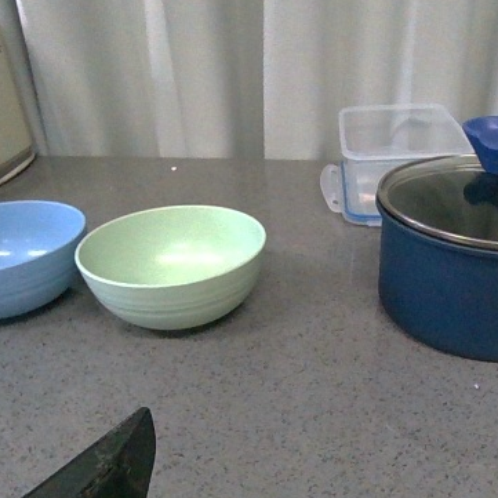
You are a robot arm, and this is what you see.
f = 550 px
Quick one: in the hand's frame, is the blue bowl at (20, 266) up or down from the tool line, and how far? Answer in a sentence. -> The TCP, moving up or down in the tool frame to center on the blue bowl at (20, 266), needs to go 9.4 centimeters down.
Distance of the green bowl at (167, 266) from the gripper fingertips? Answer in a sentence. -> The distance from the fingertips to the green bowl at (167, 266) is 37.9 centimeters.
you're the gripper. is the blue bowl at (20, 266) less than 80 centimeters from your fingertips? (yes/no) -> Yes.
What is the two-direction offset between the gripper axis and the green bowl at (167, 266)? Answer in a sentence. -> Aligning the claw with the green bowl at (167, 266) in the gripper's own frame takes 13.9 centimeters to the left and 13.2 centimeters down.
